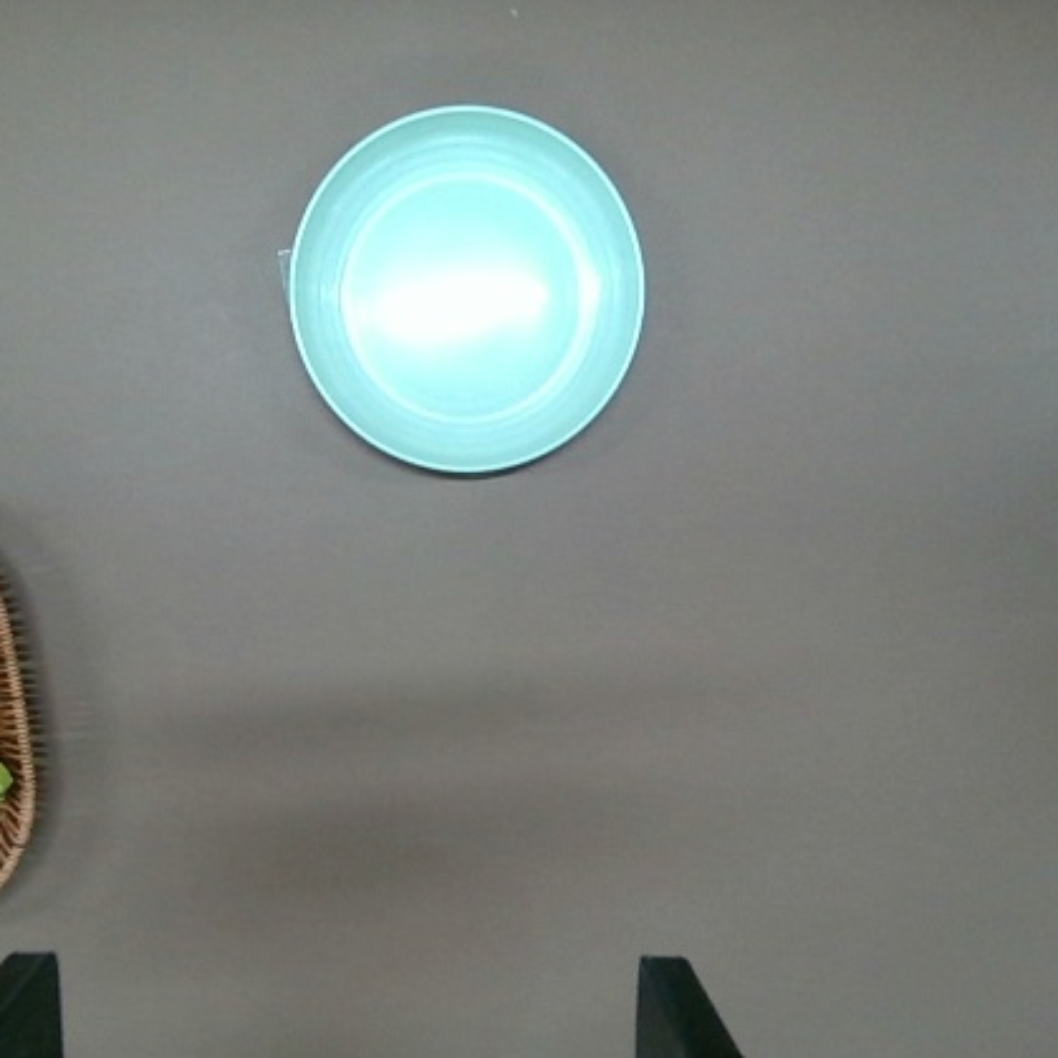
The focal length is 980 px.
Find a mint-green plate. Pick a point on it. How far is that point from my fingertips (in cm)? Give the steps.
Where the fingertips would meet: at (353, 976), depth ≈ 16.4 cm
Mint-green plate: at (465, 261), depth ≈ 55.4 cm
Ahead = object depth - fingertip depth = 55.4 - 16.4 = 39.0 cm
Right of the fingertips ≈ 3.9 cm
Down from the fingertips ≈ -25.8 cm
Distance = sqrt(ahead^2 + right^2 + down^2) = sqrt(39.0^2 + 3.9^2 + (-25.8)^2) = 46.9 cm
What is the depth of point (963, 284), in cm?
56.6
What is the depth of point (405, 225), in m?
0.550
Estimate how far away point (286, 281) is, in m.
0.561
